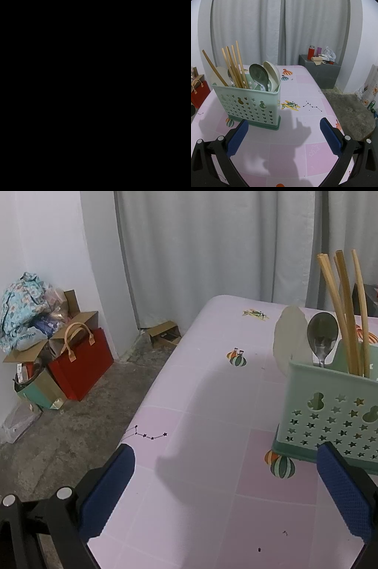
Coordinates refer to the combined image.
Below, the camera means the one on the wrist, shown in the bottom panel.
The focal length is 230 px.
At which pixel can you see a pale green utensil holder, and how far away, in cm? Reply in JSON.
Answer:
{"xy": [366, 421], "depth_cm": 16.2}

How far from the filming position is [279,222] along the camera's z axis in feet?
2.714

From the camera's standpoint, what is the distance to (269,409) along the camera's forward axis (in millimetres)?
326

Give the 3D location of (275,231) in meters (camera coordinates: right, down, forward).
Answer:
(0.400, -0.754, 0.905)

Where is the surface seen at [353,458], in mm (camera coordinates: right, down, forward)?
(186, 92, 201)

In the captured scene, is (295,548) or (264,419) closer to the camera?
(295,548)

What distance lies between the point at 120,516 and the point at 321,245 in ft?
4.094

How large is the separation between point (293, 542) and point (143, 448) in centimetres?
22.9

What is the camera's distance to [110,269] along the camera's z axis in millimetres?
1134

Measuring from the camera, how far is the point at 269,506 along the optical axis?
21.9 centimetres

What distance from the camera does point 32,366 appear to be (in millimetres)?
996

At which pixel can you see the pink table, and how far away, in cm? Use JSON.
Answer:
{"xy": [207, 499], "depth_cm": 24.0}

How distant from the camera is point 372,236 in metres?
0.732

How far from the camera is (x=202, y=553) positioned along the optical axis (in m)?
0.191

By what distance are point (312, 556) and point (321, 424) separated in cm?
15.1

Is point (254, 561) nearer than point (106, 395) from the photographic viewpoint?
Yes

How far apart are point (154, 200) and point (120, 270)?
465mm

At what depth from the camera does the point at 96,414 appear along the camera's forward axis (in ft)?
3.467

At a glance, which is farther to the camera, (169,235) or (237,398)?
(169,235)
